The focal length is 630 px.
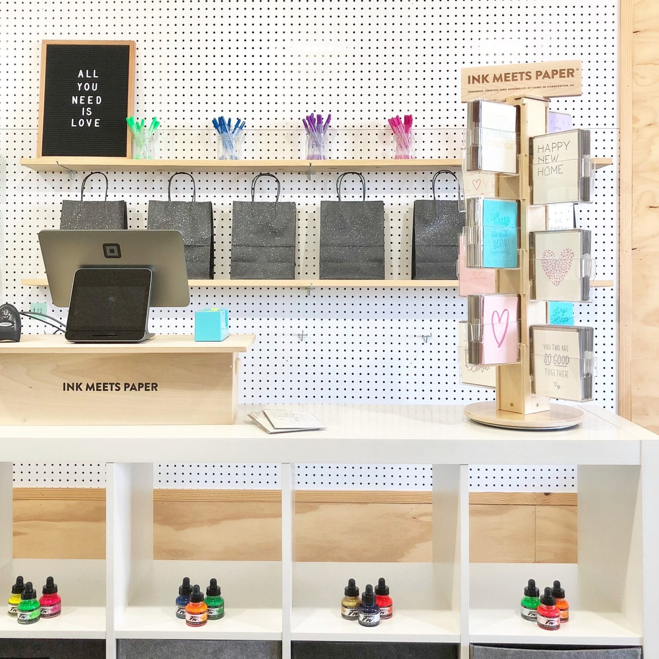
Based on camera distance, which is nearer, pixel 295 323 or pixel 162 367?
pixel 162 367

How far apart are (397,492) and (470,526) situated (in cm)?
32

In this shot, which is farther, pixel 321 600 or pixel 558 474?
pixel 558 474

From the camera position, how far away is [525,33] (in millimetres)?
2547

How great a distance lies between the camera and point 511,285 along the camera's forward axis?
5.10ft

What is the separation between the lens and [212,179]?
258cm

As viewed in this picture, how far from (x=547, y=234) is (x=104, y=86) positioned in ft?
6.37

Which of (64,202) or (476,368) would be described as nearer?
(476,368)

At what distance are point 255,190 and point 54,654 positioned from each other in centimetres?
176

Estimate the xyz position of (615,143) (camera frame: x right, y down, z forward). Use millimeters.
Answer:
(1155, -753, 2545)

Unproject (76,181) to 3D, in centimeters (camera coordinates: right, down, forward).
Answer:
(-104, -61, 258)

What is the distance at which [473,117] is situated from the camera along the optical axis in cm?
145

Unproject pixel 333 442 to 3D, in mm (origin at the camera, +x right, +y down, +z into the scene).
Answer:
(10, 250, 1396)

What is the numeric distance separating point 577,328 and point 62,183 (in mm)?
2105

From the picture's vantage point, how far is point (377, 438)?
139cm

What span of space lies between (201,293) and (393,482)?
1101 millimetres

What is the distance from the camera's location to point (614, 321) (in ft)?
8.42

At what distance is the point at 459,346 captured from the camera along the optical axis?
5.37 feet

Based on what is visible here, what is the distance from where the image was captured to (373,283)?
2395mm

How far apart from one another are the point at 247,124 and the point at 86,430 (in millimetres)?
1559

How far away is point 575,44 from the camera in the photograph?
254 cm
